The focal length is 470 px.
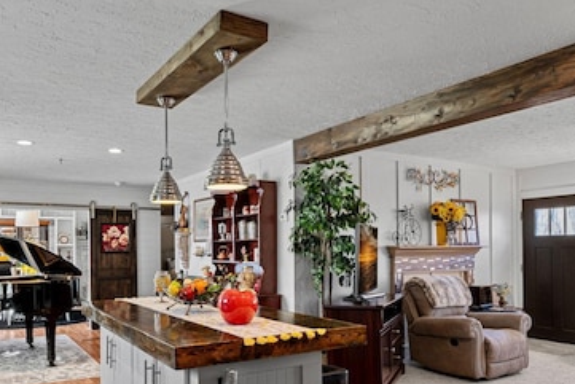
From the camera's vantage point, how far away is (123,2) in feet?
7.27

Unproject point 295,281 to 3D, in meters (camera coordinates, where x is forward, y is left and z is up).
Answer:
(4.89, -0.07, -0.95)

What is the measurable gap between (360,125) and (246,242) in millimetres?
2054

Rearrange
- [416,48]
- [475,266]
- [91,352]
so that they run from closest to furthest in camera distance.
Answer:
[416,48]
[91,352]
[475,266]

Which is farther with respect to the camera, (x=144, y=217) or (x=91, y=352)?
(x=144, y=217)

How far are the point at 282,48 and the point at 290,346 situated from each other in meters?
1.72

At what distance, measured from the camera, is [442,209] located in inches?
244

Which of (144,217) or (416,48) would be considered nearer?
(416,48)

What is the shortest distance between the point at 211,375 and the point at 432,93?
109 inches

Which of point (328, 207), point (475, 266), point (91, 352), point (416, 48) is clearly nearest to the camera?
point (416, 48)

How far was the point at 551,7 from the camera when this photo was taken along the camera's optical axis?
253 cm

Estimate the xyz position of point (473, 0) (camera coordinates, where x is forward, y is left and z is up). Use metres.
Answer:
(2.43, -0.84, 0.87)

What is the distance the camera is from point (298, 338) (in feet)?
6.35

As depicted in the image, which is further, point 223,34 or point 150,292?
point 150,292

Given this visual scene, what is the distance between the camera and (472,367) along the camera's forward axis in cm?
455

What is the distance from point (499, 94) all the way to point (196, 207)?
4.67 metres

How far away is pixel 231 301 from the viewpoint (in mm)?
2209

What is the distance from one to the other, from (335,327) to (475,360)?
3.07 m

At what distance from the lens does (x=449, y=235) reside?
6346mm

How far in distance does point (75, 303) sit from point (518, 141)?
521 cm

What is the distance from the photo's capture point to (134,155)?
18.3ft

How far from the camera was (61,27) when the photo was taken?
7.93 ft

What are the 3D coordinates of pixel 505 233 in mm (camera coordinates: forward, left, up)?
(7200, -3102, -642)
